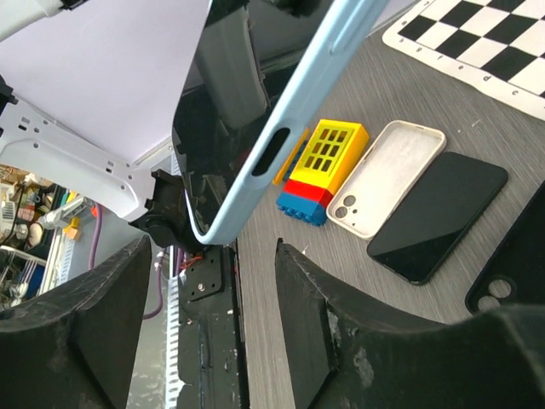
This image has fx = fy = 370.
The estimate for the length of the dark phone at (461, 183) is 15 centimetres.
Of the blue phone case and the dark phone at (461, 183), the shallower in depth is the blue phone case.
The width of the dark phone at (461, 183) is 7 centimetres.
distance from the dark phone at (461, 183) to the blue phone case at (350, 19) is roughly 38 centimetres
